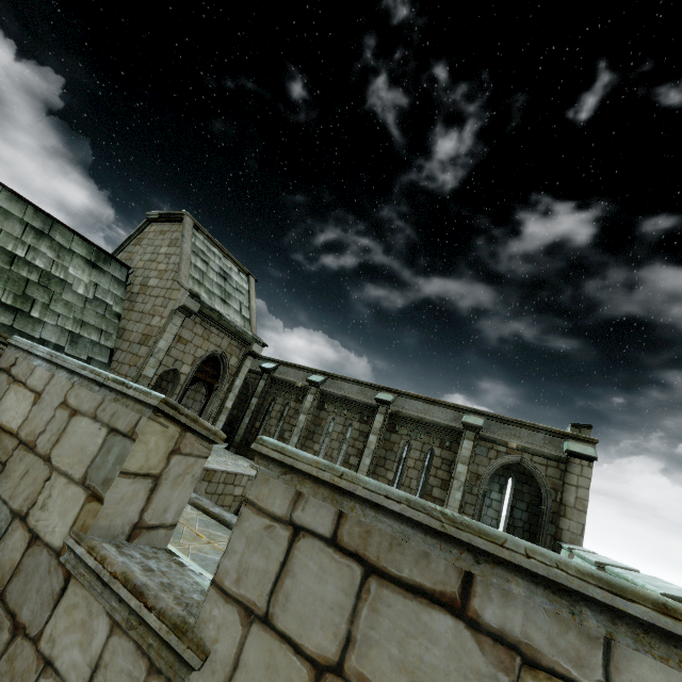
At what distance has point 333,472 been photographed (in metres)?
1.49

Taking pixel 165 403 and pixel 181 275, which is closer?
pixel 165 403

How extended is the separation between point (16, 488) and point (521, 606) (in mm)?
3038

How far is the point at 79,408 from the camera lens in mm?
2406

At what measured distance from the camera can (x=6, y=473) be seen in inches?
95.7

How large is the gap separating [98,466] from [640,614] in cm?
259

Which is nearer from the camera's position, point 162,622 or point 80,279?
point 162,622

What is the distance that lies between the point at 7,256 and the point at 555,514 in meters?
18.4

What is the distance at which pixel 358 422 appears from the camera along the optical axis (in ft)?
51.1

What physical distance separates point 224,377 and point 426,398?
27.7 feet

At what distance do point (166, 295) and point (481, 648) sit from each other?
12740 millimetres

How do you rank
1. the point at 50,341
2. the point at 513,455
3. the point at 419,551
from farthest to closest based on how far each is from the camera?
the point at 513,455 → the point at 50,341 → the point at 419,551

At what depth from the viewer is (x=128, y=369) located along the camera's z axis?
35.7ft

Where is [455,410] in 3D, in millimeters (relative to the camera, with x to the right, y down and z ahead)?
(4708, 2869, 14016)

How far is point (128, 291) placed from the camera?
12875mm

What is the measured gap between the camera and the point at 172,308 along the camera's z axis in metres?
11.2

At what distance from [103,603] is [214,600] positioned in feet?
2.07

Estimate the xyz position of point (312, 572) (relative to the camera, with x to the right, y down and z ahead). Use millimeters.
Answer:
(-113, 926, 1362)

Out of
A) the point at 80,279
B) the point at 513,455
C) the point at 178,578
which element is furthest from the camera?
the point at 513,455

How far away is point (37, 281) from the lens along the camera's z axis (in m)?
10.1

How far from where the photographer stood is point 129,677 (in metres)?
1.47

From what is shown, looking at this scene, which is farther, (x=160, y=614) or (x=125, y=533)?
(x=125, y=533)

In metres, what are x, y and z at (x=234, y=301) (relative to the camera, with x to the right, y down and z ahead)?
(-4.59, -1.73, 14.77)
